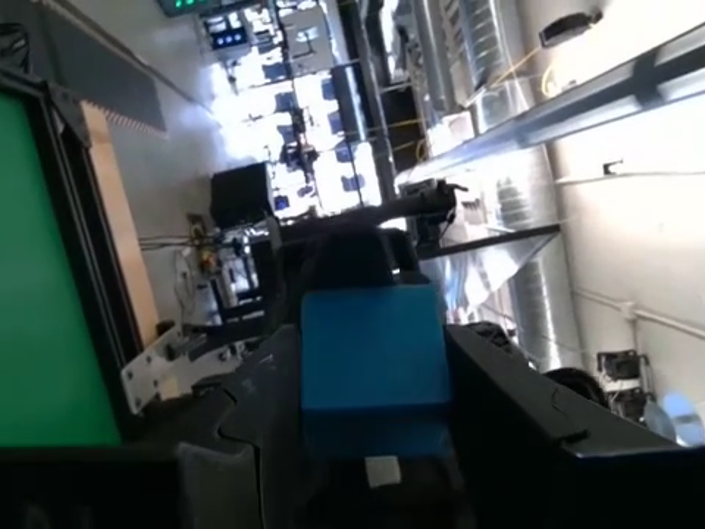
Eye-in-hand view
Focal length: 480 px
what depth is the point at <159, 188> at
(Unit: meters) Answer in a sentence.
Measured from the camera, the point at <159, 188> is 3.02 m away.
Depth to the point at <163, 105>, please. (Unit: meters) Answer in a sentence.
As far as I can tell, the point at <163, 105> is 3.42 m from the camera.
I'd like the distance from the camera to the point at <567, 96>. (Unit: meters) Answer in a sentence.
The camera sees the point at <567, 96> at a depth of 2.33 m.
